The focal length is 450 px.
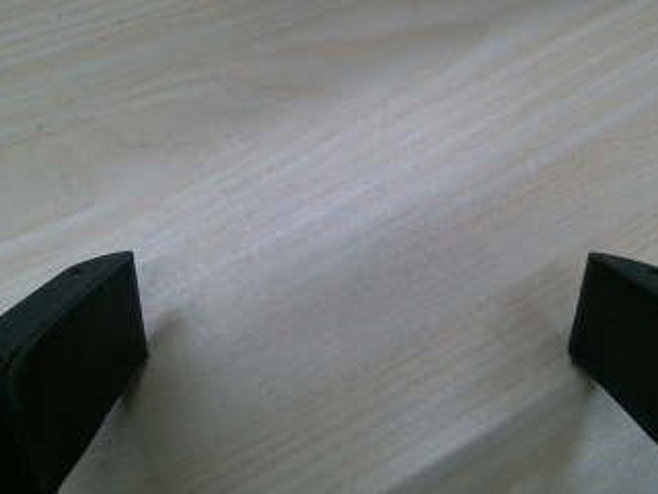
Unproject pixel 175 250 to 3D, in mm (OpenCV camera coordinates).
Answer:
(-39, 1, 113)

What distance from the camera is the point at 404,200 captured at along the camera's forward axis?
0.122 m

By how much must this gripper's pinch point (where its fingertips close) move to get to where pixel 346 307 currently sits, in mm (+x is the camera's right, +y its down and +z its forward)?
(-2, 7, -5)

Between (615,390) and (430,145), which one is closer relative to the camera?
(615,390)

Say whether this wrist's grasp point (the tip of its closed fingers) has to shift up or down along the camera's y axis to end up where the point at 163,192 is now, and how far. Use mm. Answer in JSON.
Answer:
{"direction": "up", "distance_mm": 22}

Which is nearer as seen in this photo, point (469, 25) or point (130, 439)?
point (130, 439)

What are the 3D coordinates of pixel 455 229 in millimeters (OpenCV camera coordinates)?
(33, -5, 119)

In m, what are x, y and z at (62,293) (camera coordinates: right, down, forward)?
(-0.040, 0.007, 0.066)

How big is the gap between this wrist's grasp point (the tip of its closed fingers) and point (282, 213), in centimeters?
2.6

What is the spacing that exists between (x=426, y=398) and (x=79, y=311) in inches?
2.91

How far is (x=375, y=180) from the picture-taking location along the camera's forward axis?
0.124 metres

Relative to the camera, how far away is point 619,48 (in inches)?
5.75

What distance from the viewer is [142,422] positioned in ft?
0.319

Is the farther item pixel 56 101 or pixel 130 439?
pixel 56 101

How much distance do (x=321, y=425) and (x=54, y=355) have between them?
0.058 m

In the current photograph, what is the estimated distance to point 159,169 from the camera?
0.123 metres

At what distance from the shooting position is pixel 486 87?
13.9 cm

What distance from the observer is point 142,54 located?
140mm

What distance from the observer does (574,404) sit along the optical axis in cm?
10.2

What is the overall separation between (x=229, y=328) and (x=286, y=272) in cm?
1.9

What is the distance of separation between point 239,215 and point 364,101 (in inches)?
2.04

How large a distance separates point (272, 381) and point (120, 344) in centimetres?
3.7

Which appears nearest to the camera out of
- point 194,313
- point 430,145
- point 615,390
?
point 615,390

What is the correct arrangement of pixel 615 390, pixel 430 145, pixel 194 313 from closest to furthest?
pixel 615 390 → pixel 194 313 → pixel 430 145

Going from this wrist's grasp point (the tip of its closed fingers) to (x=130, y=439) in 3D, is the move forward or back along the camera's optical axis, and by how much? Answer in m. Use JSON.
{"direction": "back", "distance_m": 0.018}

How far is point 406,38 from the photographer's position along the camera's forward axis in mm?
145

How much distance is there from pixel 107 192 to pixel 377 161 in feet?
0.245
